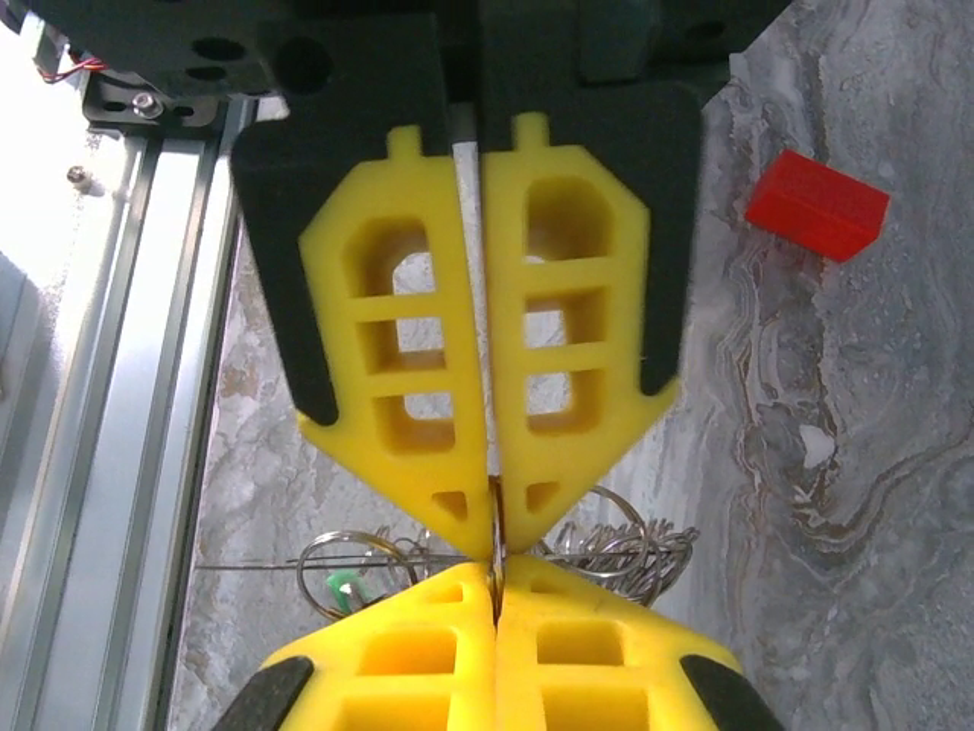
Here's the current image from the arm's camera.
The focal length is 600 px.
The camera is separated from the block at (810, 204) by 30.0 cm.
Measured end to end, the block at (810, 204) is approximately 6.4 cm.
